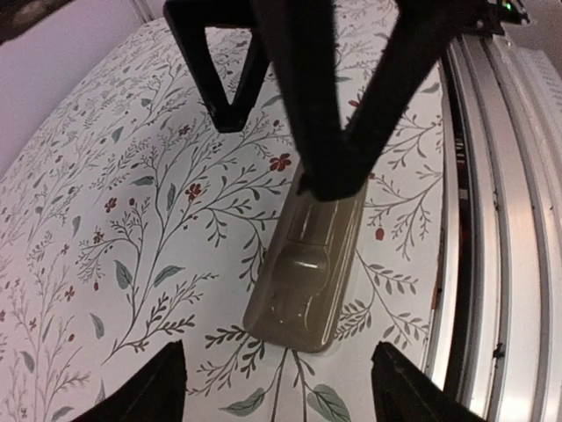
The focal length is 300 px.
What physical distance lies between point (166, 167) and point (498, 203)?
0.272 metres

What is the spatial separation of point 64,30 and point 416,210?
781 mm

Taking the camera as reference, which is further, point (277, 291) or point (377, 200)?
point (377, 200)

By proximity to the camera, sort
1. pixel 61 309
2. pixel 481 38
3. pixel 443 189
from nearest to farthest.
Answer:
pixel 443 189 < pixel 61 309 < pixel 481 38

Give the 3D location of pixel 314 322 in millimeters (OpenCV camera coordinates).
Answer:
(17, 56, 137)

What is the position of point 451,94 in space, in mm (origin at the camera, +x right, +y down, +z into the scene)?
(158, -103, 230)

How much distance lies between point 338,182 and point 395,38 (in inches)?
1.71

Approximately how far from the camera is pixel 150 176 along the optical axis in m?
0.263

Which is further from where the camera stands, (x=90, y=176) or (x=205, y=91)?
(x=90, y=176)

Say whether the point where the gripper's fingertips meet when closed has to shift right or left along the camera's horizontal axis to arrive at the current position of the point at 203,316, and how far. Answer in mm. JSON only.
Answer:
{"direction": "left", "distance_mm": 47}

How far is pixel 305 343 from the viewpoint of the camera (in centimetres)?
13.5

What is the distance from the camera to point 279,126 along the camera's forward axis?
0.829 feet

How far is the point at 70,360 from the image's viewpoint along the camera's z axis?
176mm

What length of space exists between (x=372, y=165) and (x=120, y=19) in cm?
86.2

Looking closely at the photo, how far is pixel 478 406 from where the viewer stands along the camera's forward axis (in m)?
0.105

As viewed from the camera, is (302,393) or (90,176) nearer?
(302,393)

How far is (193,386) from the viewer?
0.493 ft

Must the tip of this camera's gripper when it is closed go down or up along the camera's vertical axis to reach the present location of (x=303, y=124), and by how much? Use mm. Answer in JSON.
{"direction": "up", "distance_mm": 70}

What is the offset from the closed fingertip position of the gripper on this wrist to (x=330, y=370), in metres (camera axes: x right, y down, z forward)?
(0.027, 0.034, 0.046)

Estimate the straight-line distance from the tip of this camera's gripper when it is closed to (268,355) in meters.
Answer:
0.066

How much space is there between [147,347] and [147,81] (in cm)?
38.2

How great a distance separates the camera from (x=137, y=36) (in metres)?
0.599

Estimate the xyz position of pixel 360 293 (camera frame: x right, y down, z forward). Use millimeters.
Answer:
(46, 48, 159)

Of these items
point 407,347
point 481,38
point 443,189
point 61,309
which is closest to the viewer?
point 407,347

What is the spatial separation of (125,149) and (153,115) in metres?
0.056

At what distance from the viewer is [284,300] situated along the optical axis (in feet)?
0.478

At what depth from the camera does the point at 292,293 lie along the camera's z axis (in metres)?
0.146
